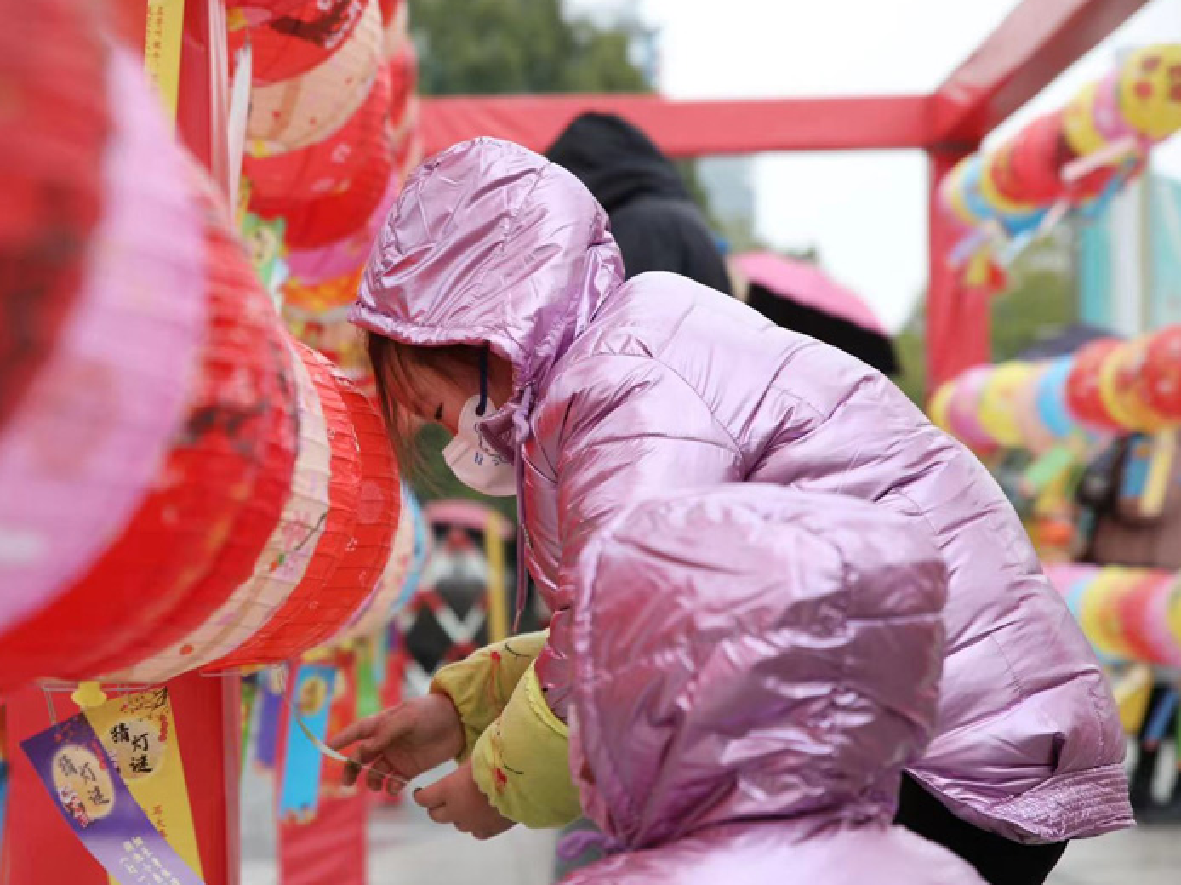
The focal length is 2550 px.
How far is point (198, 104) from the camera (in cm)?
214.0
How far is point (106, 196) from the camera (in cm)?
131.2
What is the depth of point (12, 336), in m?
1.27
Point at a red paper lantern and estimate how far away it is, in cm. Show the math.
Pixel: (179, 508)
Endpoints: (62, 676), (276, 324)
Span in pixels = sqrt((276 - 62)^2 + (676 - 324)^2) = 412 px
Physical span: about 23.9 cm
Depth = focal length * physical span / span in pixels = 2550 * 23.9 / 412 = 147.9 cm
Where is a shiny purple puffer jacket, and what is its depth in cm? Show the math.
Pixel: (739, 424)
Endpoints: (399, 199), (1127, 799)
Span in pixels = sqrt((1127 - 399)^2 + (799 - 199)^2) = 943 px
Physical span: about 75.7 cm
Depth = focal length * physical span / span in pixels = 2550 * 75.7 / 943 = 204.7 cm
